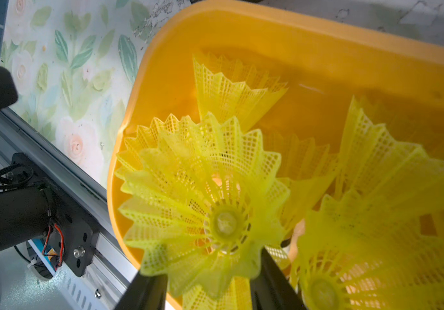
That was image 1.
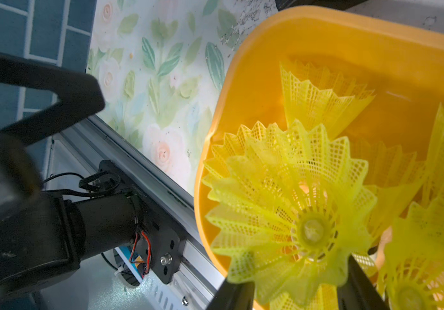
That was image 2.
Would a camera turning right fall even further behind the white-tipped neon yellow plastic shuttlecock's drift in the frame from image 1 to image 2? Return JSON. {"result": "no"}
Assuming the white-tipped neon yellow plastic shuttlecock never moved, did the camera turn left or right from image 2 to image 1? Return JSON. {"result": "right"}
